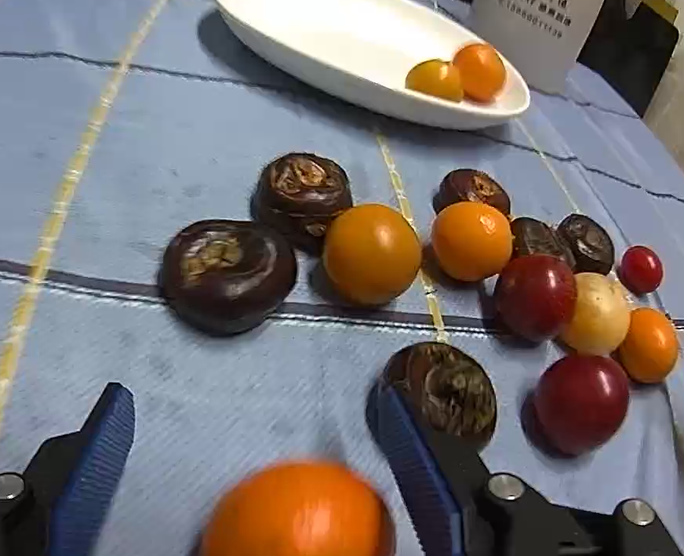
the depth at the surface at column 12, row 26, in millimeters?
Approximately 249 mm.
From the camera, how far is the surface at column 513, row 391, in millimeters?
Close to 188 mm.
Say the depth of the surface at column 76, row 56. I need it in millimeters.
The camera is 242 mm from the surface at column 76, row 56.
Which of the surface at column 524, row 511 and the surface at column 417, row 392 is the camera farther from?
The surface at column 417, row 392 is farther.
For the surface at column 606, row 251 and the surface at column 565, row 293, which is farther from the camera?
The surface at column 606, row 251, by depth.
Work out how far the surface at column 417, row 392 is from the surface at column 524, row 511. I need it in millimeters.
Straight line: 70 mm.
